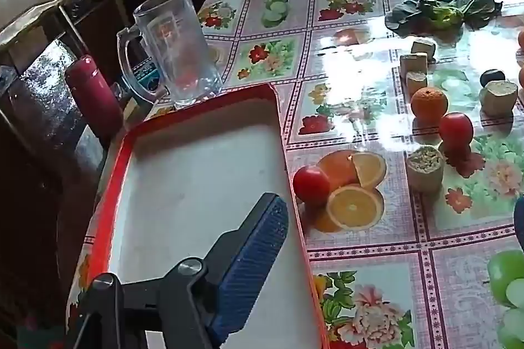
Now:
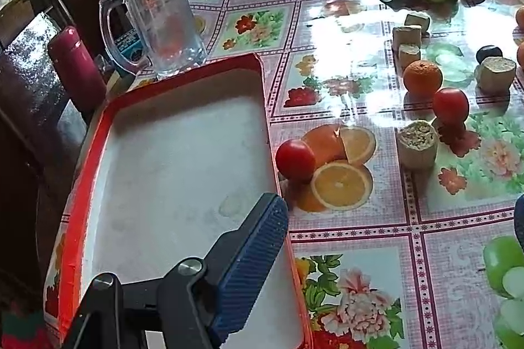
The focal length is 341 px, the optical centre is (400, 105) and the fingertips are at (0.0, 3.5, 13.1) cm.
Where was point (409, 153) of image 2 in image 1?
[417, 176]
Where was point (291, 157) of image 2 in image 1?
[307, 182]
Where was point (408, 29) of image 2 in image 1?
[415, 57]
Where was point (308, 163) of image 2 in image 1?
[323, 187]
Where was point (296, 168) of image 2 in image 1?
[312, 193]
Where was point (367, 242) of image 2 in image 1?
[379, 259]
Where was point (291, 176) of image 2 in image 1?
[307, 200]
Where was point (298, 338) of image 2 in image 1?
[316, 347]
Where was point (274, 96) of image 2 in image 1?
[289, 124]
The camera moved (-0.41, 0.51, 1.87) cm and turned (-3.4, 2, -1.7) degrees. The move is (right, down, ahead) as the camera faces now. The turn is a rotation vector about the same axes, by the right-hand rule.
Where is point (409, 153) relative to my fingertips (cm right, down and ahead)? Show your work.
Same point in image 1: (417, 176)
Lens distortion: small
Without the rotation = (417, 176) rotated by (3.4, -2, 1.7) degrees = (403, 155)
Disparity in x = 403 - 409 = -6 px, too small to triangulate
Depth ≈ 24.1 cm
Right of the camera = (x - centre x) * depth / focal length = (409 - 400) * 24.1 / 341 = 0.6 cm
Down from the camera = (y - centre y) * depth / focal length = (153 - 105) * 24.1 / 341 = 3.4 cm
From the fingertips = (right, down, depth) - fingertips = (0.6, 3.4, 24.1) - (0.0, 3.5, 13.1) = (0.6, -0.1, 11.0) cm
Would the fingertips close on that exact spot? no
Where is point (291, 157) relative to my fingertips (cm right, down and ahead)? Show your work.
Same point in image 1: (307, 182)
Lens distortion: small
Without the rotation = (307, 182) rotated by (3.4, -2, 1.7) degrees = (293, 159)
Disparity in x = 293 - 291 = 2 px, too small to triangulate
Depth ≈ 24.1 cm
Right of the camera ≈ -8.0 cm
Down from the camera ≈ 3.8 cm
From the fingertips = (right, down, depth) - fingertips = (-8.0, 3.8, 24.1) - (0.0, 3.5, 13.1) = (-8.0, 0.3, 11.0) cm
Would the fingertips close on that exact spot? no
